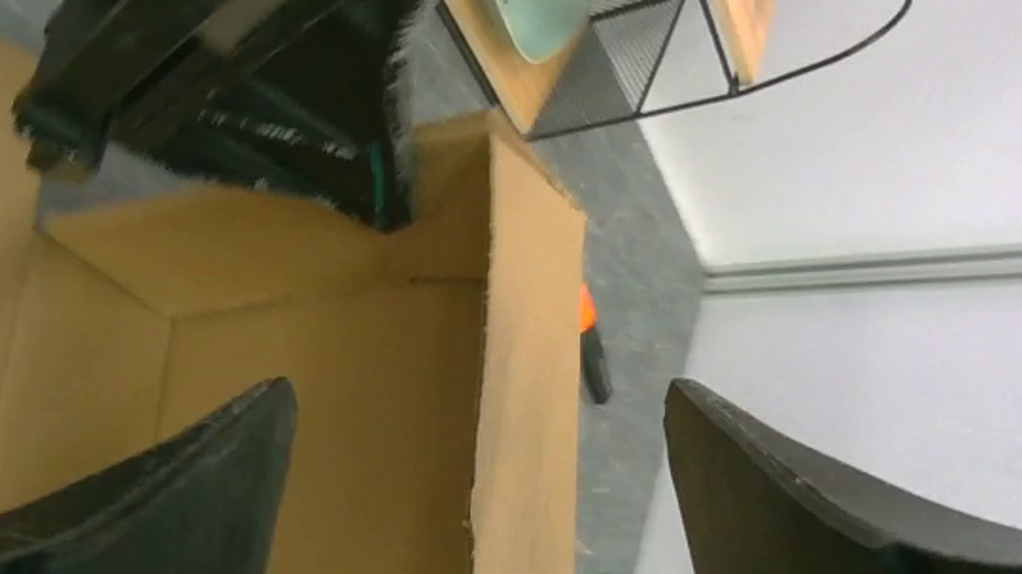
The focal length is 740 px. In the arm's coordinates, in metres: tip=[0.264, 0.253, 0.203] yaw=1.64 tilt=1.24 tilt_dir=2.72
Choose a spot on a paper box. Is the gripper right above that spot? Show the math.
Paper box: pixel (55, 352)
Spot straight below the gripper: (41, 393)
Offset right in the image ~ 0.004 m
Offset up in the image ~ 0.015 m
Image right, in the arm's axes = (cos(yaw), sin(yaw)) = (cos(1.64), sin(1.64)) = (-0.069, 0.998)
Image up, in the arm's axes = (-sin(yaw), cos(yaw)) = (-0.998, -0.069)
Move = offset right * image right + offset up * image up = 0.004 * (-0.069, 0.998) + 0.015 * (-0.998, -0.069) = (-0.015, 0.003) m
Goal = tip + move = (0.264, 0.253) + (-0.015, 0.003) = (0.249, 0.256) m
Length of the move = sqrt((-0.015)**2 + 0.003**2) = 0.015 m
Lined up (within 0.02 m)? 0.015 < 0.02, so yes
